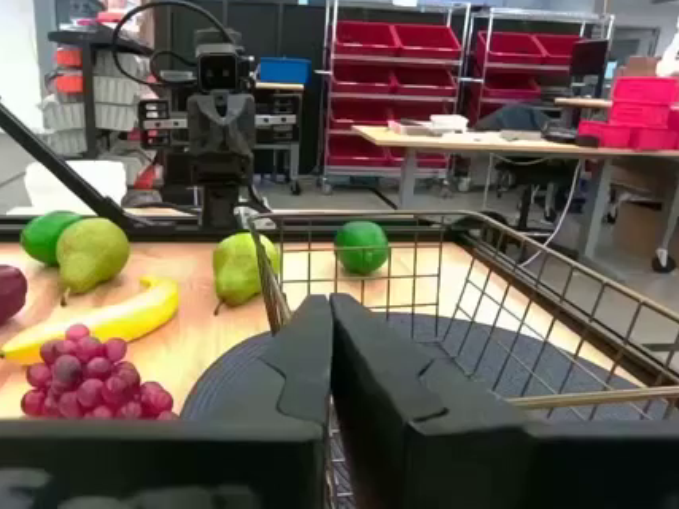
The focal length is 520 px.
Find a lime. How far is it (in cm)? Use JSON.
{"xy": [42, 231], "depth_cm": 61.6}
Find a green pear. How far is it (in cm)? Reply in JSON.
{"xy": [94, 248], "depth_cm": 57.1}
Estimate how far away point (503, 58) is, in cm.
457.1
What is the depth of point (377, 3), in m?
4.52
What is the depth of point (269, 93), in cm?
430.4
